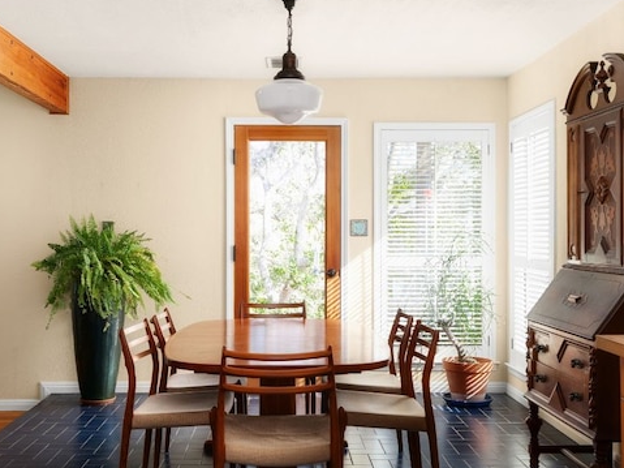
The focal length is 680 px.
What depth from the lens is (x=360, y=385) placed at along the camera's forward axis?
3621mm

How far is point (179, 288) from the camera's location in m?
5.49

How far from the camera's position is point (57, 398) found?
5.28 meters

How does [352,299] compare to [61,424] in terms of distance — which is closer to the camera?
[61,424]

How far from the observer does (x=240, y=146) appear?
5.52 metres

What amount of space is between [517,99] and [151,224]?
307cm

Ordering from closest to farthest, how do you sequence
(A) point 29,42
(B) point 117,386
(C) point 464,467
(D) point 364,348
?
(D) point 364,348 < (C) point 464,467 < (A) point 29,42 < (B) point 117,386

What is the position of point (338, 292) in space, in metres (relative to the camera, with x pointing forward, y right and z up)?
(5.57, 0.21, -0.48)

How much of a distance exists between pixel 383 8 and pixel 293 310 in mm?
2692

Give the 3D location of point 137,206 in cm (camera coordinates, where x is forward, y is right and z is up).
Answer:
(549, -142, 22)

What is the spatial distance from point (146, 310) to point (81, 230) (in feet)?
2.71

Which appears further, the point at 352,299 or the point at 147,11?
the point at 352,299

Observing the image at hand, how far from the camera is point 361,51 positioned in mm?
4772

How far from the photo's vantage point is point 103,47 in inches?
181

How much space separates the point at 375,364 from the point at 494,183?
3.13 meters

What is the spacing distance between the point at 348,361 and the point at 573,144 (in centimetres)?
188

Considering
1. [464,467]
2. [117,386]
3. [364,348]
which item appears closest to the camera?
[364,348]

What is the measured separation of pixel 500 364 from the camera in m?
5.61

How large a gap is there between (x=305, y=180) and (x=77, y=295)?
200 centimetres

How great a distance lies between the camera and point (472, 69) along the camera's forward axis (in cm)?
533

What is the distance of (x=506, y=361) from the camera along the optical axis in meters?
5.59

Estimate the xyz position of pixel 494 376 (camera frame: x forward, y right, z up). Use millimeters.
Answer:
(5614, 1486, -1159)

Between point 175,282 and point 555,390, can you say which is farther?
point 175,282
